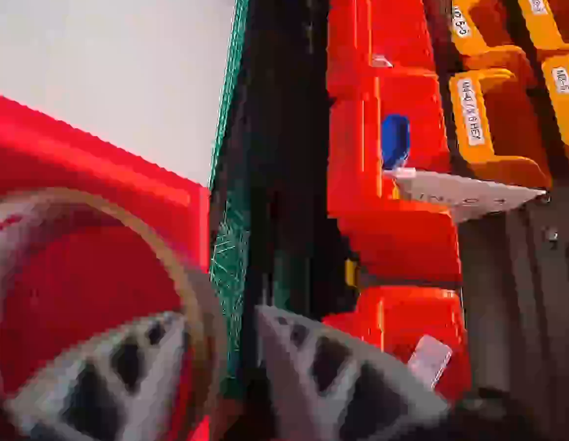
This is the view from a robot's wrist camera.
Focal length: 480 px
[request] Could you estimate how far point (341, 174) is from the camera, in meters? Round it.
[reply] Approximately 0.30 meters.
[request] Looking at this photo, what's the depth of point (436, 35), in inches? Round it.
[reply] 16 inches from the camera.
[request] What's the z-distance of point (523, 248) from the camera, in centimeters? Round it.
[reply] Roughly 42 centimeters.
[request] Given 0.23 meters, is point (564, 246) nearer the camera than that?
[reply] no
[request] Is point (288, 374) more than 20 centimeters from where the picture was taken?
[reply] no
